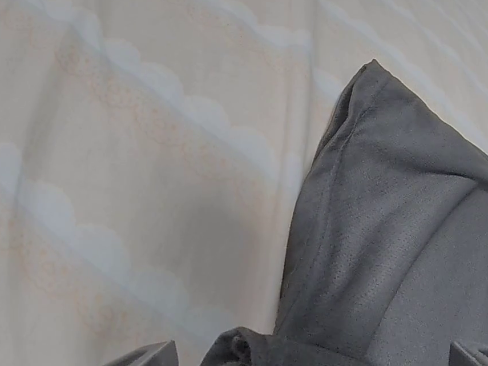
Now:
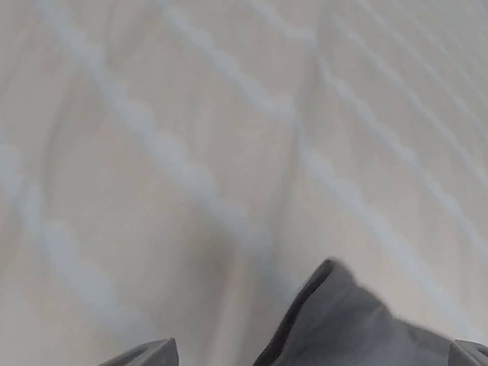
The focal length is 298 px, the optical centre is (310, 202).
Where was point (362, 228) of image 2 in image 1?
[382, 55]
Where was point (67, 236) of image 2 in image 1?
[125, 49]
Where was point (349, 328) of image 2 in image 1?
[394, 115]
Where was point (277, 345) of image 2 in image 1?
[335, 128]
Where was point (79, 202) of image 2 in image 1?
[133, 26]
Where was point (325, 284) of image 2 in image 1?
[364, 73]
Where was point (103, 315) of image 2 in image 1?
[167, 106]
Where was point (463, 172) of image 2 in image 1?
[455, 35]
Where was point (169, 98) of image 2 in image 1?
out of view
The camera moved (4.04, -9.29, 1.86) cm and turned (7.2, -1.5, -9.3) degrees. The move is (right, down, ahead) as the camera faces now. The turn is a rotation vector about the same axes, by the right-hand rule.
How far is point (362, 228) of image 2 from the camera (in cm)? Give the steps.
Match in image 1: (382, 55)
Lens distortion: too large to triangulate
Depth by eye ~ 20.2 cm
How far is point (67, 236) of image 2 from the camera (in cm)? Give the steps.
Match in image 1: (125, 49)
Lens distortion: too large to triangulate
Depth by eye ~ 12.1 cm
